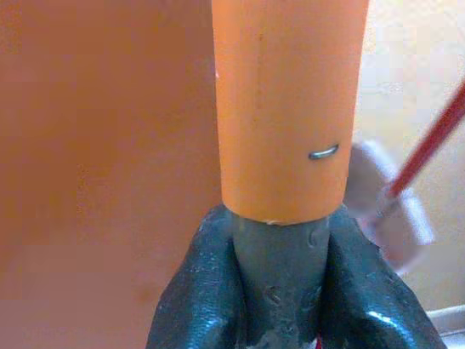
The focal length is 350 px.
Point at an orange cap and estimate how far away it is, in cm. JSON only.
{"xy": [287, 55], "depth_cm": 5.4}
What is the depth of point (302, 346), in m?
0.079
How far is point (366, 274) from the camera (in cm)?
6.4
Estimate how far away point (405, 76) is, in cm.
54.6
